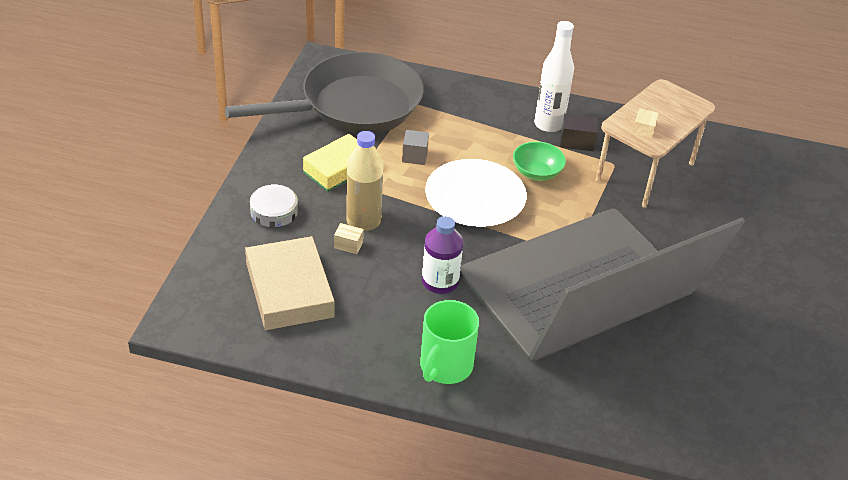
(1) Is the mug's width under 10 centimetres?
Solution: Yes.
(2) Can you estimate how wide the block at (579,132) actually is? A rough figure will do. Spell it out.
Solution: Seven centimetres.
(3) Check whether the bottle at (442,257) measures more than 3.3 centimetres from side to side.
Solution: Yes.
(4) Let me know the length of the mug. A rough figure will do. Spell it out.
Solution: Thirteen centimetres.
(5) What's the depth of the block at (579,132) in this frame? A rough figure will do. Spell it out.
Solution: Two hundred twenty-one centimetres.
(6) What's the camera's distance to the sponge at (330,163)? A rough figure will do. Spell it out.
Solution: Two hundred eleven centimetres.
